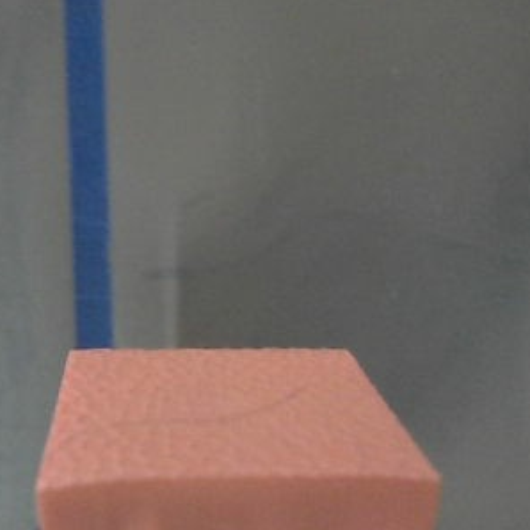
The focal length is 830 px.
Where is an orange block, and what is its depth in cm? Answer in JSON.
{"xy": [239, 500], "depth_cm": 11.9}
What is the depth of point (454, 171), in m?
0.214
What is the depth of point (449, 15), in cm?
20.8
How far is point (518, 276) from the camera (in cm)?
21.8
